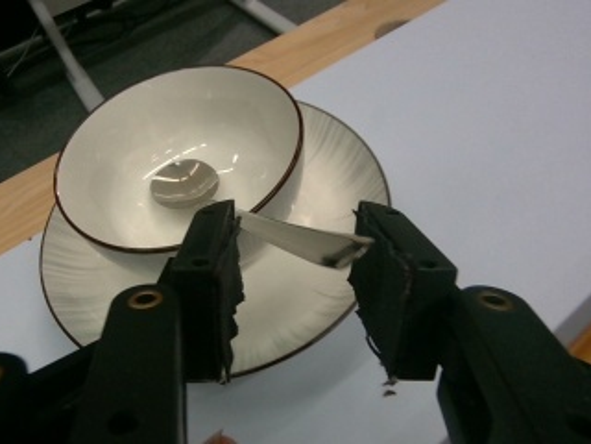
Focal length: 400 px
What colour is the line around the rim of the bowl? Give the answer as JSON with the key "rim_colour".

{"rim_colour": "dark brown"}

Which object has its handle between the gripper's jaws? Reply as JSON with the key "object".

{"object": "spoon"}

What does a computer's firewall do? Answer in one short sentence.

A firewall filters network traffic to block unwanted connections.

What's the distance to the white bowl at pixel 144,139 from the camera position? Round it.

Maybe 21 cm.

please estimate depth for the spot at 218,174
Round it.

22 cm from the camera.

Camera distance of the white ribbed plate at pixel 301,309? Round it.

It's about 19 cm away.

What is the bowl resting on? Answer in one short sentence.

The bowl is resting on a plate.

